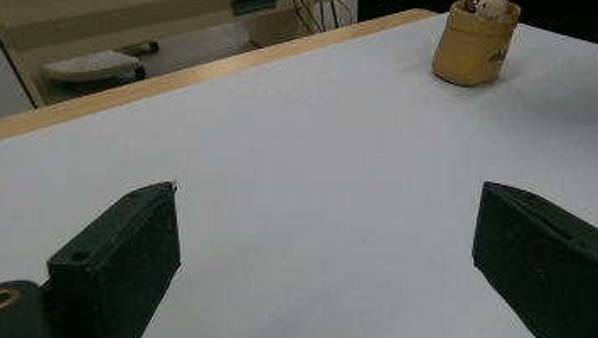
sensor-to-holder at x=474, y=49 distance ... 408 mm
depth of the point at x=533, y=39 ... 548 mm
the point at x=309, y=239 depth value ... 257 mm
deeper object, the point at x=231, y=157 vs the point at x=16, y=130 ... The point at x=16, y=130
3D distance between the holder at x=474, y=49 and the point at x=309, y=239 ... 300 mm
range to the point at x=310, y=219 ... 272 mm
